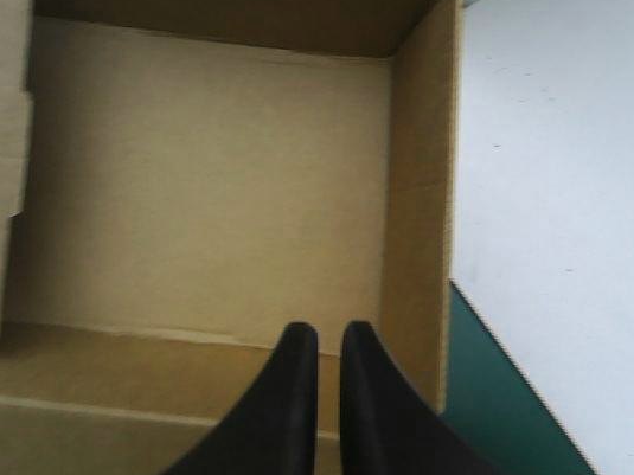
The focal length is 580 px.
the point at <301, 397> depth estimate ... 9.0 centimeters
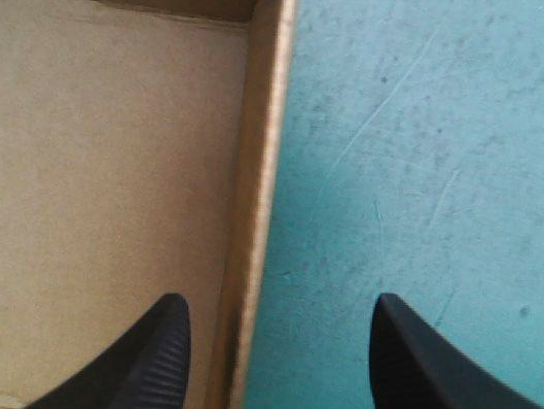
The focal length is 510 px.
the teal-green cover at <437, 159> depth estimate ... 21.1 centimeters
